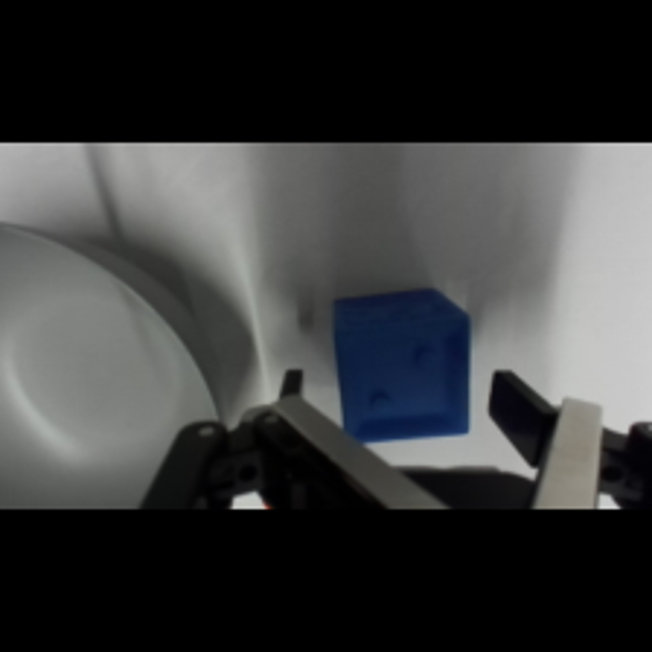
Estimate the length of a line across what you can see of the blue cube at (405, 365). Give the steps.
True size ~ 5.3 cm
Opposite edges: (337, 371), (471, 360)
Size in the image = sqrt((471 - 337)**2 + (371 - 360)**2) = 134 px
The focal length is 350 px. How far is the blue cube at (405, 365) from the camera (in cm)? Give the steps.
Distance from the camera = focal length * true size / size in the image = 350 * 5.3 / 134 = 13.8 cm
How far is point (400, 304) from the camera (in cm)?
16.0
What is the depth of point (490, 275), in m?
0.175
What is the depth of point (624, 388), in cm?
19.3
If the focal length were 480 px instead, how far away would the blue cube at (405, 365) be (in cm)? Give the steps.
Distance from the camera = focal length * true size / size in the image = 480 * 5.3 / 134 = 19.0 cm
